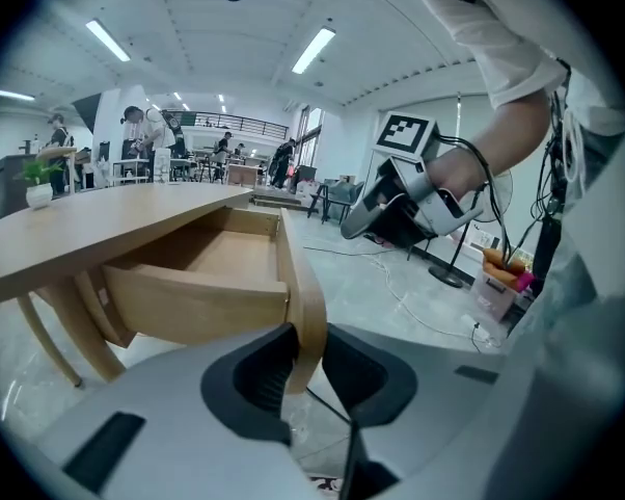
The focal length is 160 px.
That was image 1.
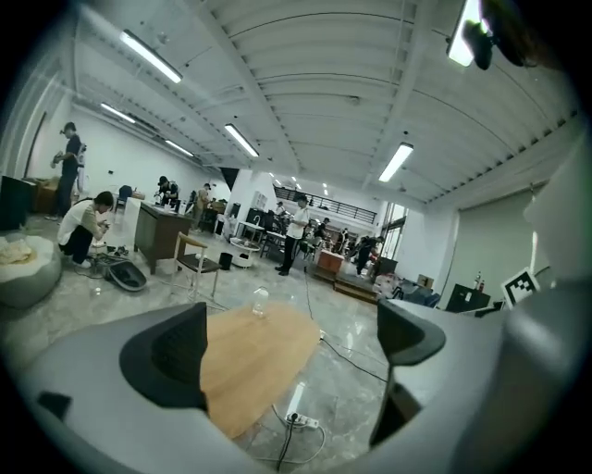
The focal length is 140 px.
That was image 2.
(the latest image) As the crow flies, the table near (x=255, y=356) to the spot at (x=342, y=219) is 466 centimeters.
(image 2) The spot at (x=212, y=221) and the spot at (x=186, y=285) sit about 378 centimeters from each other.
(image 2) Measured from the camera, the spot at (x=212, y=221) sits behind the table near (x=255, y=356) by 411 centimeters.
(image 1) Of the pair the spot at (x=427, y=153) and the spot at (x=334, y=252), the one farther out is the spot at (x=334, y=252).
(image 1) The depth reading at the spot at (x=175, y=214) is 14 centimeters.
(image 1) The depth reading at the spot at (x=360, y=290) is 93 centimeters.
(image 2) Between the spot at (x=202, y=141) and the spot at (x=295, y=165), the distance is 315 centimeters.
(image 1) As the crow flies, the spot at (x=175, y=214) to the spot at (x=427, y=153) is 29 centimeters.
